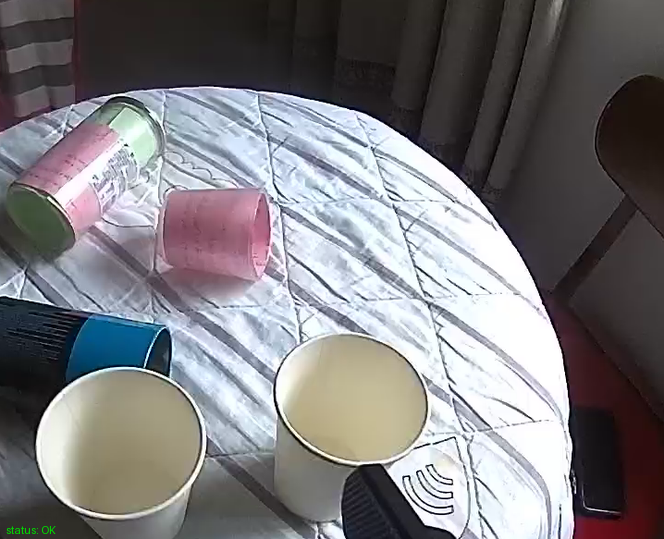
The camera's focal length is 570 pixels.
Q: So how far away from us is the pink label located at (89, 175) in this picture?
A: 37.4 centimetres
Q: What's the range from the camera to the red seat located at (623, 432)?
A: 71.0 centimetres
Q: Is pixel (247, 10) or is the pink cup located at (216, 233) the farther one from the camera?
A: Pixel (247, 10)
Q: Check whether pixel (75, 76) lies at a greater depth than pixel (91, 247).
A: Yes
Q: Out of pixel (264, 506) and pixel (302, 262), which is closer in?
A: Pixel (264, 506)
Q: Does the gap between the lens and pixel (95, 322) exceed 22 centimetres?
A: Yes
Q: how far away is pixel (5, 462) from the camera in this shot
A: 27.3 centimetres
